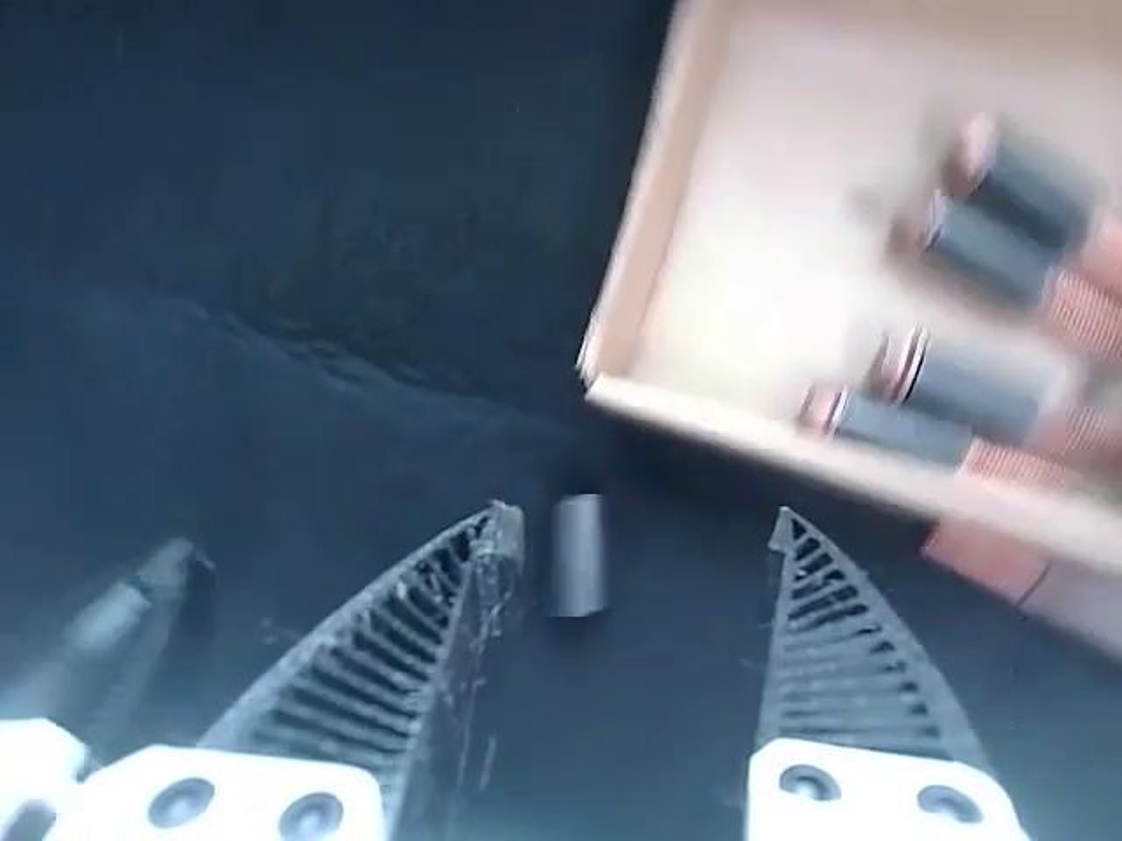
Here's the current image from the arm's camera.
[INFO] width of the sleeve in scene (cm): 1.7
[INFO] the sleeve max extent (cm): 3.8
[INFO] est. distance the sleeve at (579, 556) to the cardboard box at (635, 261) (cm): 9.2
